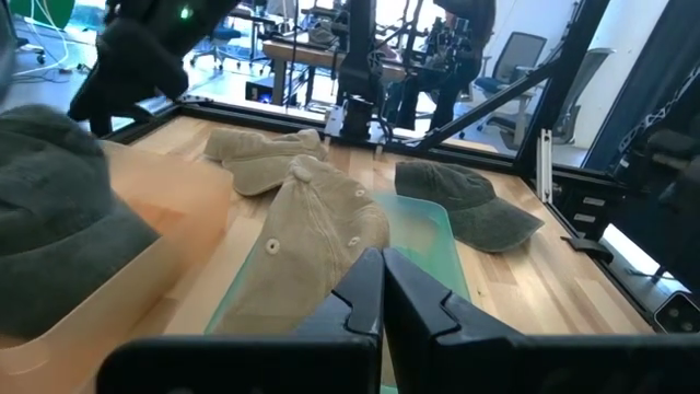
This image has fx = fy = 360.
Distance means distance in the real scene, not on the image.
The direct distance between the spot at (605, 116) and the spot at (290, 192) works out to 3.33 meters.
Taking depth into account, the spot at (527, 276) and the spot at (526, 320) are 0.08 meters apart.
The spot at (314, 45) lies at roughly 1.94 meters from the camera.
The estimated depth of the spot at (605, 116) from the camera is 2.79 meters.
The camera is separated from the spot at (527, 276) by 0.44 meters.
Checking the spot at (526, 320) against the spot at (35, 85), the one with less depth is the spot at (526, 320).
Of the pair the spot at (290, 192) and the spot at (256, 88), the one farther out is the spot at (256, 88).
